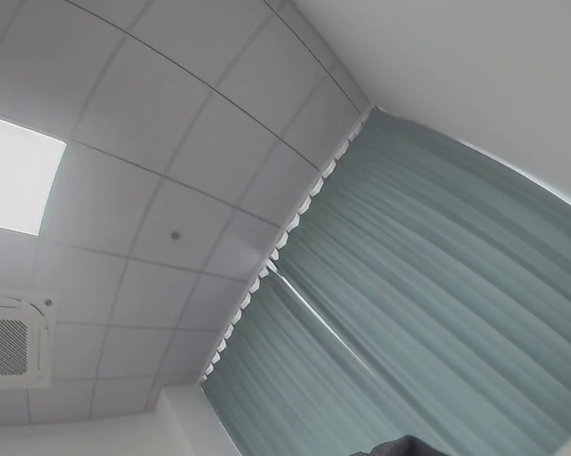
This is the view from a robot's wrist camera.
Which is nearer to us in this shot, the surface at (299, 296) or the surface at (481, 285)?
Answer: the surface at (481, 285)
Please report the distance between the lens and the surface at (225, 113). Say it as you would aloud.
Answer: one hundred ninety-two centimetres
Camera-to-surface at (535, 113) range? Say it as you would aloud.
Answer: one hundred centimetres
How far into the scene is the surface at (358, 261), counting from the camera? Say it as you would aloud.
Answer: two hundred ten centimetres
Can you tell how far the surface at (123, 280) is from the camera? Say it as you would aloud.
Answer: two hundred four centimetres
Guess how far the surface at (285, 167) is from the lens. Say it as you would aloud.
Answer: two hundred thirty-eight centimetres
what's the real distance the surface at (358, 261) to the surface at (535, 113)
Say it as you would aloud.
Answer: one hundred forty-nine centimetres
